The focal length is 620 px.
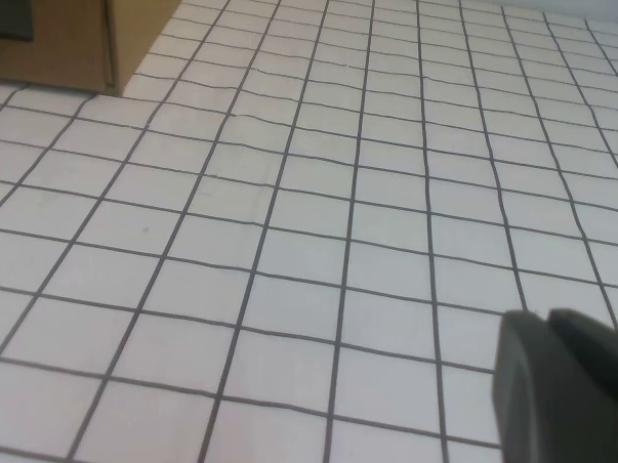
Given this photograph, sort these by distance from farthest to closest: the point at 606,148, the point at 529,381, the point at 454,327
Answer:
1. the point at 606,148
2. the point at 454,327
3. the point at 529,381

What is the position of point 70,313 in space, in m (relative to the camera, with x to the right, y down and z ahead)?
(-0.111, 0.039, 0.290)

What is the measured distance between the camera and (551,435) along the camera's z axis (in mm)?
66

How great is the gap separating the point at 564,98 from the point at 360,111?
7.67 inches

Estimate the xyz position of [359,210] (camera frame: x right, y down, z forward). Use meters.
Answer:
(0.031, -0.013, 0.380)

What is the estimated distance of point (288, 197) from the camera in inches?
15.05

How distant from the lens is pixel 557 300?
0.339m

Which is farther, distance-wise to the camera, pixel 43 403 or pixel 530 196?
pixel 530 196

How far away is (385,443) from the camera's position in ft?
0.843

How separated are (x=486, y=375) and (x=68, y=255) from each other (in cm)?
21.6

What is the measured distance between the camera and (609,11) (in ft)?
2.365

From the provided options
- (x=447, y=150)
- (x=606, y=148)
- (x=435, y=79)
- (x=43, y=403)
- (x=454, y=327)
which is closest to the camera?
(x=43, y=403)

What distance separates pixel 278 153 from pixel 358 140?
2.47 inches

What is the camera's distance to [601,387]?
83mm

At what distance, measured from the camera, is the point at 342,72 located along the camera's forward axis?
0.533 meters

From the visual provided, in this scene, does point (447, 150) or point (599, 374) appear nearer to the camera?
point (599, 374)

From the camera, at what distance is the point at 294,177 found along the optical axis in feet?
1.310

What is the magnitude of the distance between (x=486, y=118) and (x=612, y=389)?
0.438 m

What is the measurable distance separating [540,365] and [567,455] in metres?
0.029

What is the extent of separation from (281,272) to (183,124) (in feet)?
0.529

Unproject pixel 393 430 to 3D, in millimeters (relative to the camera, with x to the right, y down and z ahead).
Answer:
(35, 84, 262)

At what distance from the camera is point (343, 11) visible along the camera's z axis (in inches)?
25.47

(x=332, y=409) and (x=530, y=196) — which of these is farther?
(x=530, y=196)
